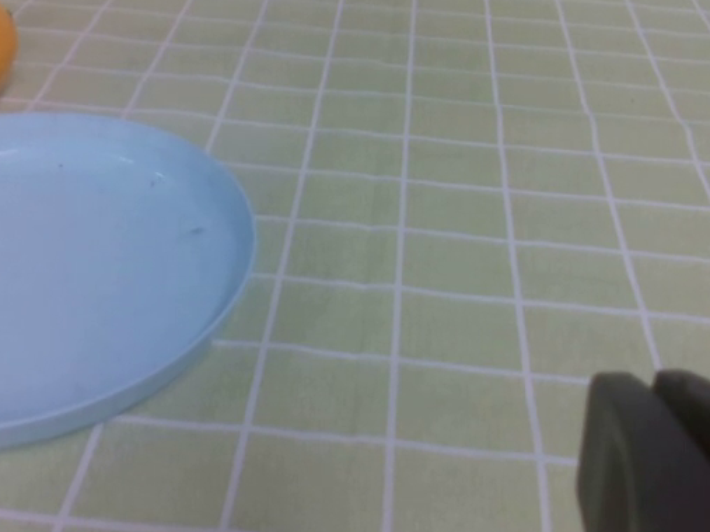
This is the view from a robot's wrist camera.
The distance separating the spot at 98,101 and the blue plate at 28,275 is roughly 12.5 centimeters.
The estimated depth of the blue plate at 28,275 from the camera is 30.5 centimeters.
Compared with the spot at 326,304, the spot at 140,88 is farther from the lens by 10.3 centimeters.
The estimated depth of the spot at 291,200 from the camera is 35.3 centimeters.
